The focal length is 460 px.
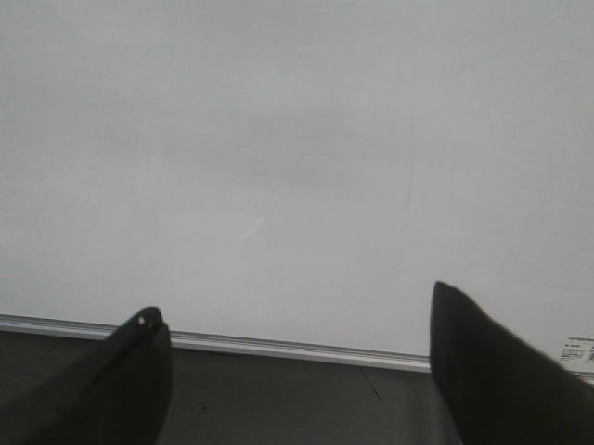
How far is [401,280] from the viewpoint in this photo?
1.210 ft

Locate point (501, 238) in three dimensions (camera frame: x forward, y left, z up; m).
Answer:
(0.347, -0.156, -0.020)

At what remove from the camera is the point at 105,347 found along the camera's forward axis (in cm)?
9.1

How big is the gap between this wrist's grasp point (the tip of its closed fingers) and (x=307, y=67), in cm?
22.4

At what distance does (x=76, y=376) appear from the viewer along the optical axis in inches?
3.18

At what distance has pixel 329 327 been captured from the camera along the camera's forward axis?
15.56 inches

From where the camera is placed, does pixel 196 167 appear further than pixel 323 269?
No

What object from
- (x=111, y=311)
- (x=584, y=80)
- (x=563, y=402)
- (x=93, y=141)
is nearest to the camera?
(x=563, y=402)

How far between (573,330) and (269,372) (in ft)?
2.657

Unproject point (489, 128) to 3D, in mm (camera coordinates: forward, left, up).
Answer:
(311, -132, 56)

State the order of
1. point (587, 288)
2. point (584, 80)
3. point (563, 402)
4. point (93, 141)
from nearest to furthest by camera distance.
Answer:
1. point (563, 402)
2. point (584, 80)
3. point (93, 141)
4. point (587, 288)

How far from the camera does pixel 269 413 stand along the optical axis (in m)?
1.033

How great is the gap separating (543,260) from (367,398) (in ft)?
2.658

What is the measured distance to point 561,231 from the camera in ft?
1.117

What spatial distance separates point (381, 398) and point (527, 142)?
0.889 metres

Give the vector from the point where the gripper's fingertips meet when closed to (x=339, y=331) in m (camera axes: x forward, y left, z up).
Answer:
(0.280, -0.036, -0.072)

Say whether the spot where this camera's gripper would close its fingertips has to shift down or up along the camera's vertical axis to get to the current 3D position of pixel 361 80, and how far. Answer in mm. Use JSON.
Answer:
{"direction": "up", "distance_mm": 119}

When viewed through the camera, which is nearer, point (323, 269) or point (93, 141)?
point (93, 141)

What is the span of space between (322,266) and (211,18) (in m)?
0.198

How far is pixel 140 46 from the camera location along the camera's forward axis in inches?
11.92

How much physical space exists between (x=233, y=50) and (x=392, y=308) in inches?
9.31

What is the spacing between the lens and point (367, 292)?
0.376 metres

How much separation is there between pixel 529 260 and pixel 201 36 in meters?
0.289

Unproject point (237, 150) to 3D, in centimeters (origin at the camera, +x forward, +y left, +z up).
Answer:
(32.9, 4.1, 4.4)

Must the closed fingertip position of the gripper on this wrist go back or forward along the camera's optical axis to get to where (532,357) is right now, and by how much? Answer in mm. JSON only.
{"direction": "back", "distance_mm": 33}

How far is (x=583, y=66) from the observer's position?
28.9cm

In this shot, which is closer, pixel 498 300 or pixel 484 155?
pixel 484 155
